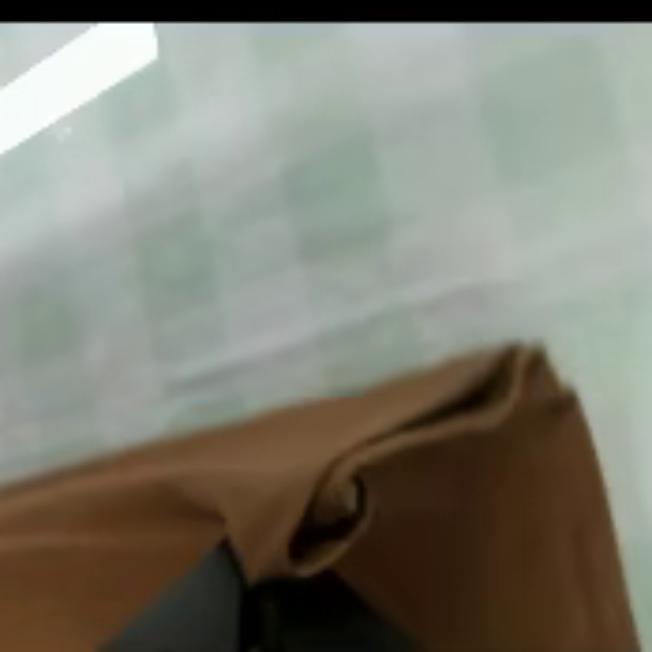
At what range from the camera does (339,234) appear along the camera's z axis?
326mm

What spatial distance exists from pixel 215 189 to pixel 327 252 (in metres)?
0.060

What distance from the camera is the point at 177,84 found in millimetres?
365

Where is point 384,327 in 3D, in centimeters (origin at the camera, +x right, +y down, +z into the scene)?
(2.1, 0.1, 31.7)

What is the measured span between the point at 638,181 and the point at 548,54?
0.168 ft

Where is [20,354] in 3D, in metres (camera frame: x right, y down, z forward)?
(-0.150, 0.013, 0.412)

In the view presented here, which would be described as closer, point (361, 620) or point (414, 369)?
point (361, 620)

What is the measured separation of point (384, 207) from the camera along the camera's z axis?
1.042 feet

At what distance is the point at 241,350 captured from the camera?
0.347 metres

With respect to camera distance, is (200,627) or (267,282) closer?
(200,627)

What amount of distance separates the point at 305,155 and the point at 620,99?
0.368 feet

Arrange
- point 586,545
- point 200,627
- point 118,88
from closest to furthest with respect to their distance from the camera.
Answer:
point 200,627 → point 586,545 → point 118,88

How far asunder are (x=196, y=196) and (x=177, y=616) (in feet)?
0.806

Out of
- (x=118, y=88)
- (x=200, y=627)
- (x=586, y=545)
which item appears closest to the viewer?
(x=200, y=627)

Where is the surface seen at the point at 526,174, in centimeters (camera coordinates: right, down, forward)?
(6.5, -4.9, 29.3)

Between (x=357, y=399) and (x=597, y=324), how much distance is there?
0.086m

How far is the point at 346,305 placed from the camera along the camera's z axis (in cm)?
32.5

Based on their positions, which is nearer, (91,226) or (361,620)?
(361,620)

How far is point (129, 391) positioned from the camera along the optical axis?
1.235 ft

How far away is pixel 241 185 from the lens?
34.8 centimetres

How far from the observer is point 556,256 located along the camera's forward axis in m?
0.287

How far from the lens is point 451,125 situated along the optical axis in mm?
306

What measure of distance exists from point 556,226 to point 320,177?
9.1 cm
